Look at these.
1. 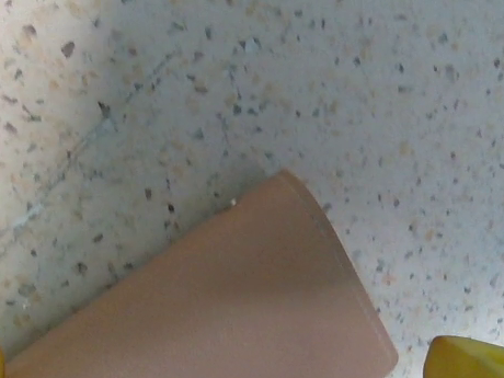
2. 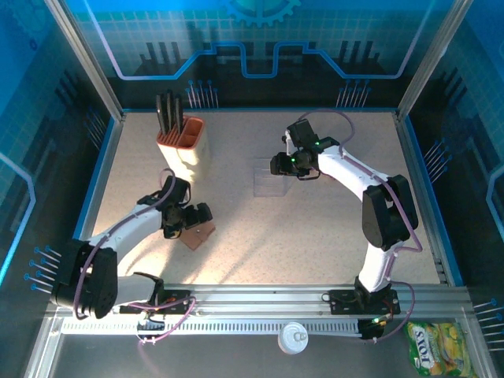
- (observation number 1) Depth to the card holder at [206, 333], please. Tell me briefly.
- Looking through the camera, the card holder at [206, 333] is about 9.9 centimeters away.
